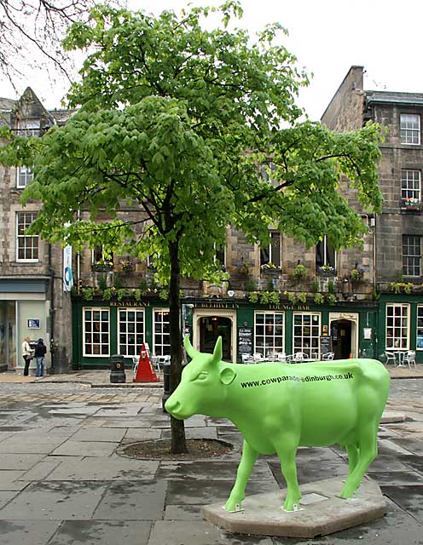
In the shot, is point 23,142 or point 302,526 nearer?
point 302,526

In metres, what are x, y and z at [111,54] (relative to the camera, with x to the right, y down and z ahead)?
(-1.61, -3.51, 9.52)

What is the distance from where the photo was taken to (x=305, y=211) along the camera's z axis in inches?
378

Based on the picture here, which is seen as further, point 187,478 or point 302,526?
point 187,478

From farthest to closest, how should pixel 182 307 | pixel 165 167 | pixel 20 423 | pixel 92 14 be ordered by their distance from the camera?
pixel 182 307 → pixel 20 423 → pixel 92 14 → pixel 165 167

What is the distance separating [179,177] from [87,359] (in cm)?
2100

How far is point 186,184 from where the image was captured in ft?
27.6

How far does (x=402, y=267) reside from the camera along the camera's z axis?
29219mm

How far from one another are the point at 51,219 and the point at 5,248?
18.1 metres

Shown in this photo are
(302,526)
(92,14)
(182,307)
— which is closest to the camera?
(302,526)

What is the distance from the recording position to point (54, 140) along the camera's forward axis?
323 inches

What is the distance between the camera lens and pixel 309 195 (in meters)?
10.1

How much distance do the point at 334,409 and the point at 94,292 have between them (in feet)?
73.1

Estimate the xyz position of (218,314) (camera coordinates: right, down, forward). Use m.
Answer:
(0.34, 2.00, 28.09)

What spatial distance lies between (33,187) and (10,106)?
2284 centimetres

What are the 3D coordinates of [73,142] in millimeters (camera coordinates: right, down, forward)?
(-1856, -1753, 7996)

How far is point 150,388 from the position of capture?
20641mm

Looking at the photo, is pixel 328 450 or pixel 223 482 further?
pixel 328 450

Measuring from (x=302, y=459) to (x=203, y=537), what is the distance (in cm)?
391

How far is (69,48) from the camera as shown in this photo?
9992 mm

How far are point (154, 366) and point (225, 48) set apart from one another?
1879 cm

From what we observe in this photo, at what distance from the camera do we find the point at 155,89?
32.2 feet

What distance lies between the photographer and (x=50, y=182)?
8.55 metres
